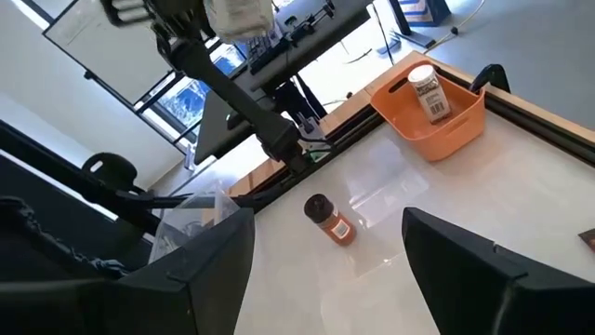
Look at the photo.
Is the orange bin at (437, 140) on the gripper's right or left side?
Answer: Right
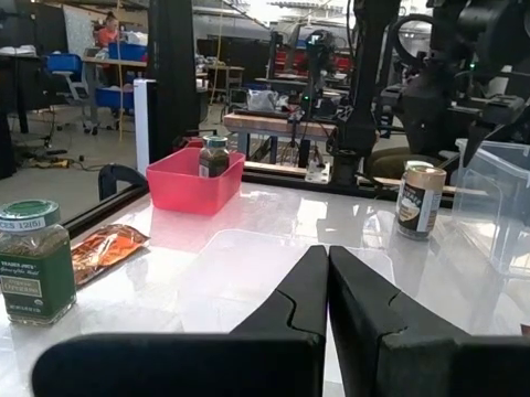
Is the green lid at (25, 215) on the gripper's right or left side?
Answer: Left
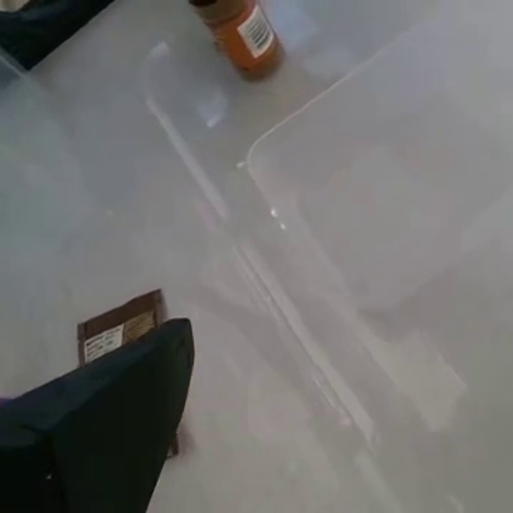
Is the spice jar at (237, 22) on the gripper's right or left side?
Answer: Left
